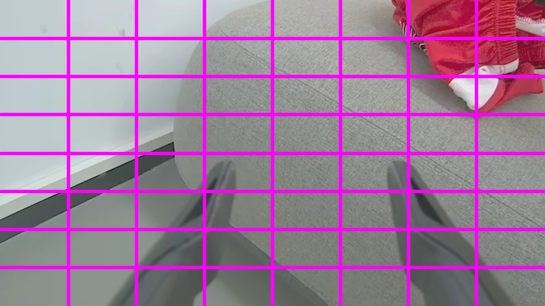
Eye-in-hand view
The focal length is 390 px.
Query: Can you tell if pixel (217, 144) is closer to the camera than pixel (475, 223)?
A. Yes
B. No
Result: B.
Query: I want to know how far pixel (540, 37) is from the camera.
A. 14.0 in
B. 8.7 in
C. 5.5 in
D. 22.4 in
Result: A.
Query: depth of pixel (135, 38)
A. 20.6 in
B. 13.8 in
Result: A.
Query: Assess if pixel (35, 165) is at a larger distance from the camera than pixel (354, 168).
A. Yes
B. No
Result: A.
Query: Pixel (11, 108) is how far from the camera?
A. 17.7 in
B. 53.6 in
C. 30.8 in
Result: A.
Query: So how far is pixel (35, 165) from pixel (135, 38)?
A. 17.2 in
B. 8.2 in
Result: B.
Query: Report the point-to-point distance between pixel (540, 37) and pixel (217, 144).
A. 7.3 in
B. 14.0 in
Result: B.
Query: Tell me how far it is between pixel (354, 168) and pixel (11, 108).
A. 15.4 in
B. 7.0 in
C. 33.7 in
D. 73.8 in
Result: A.
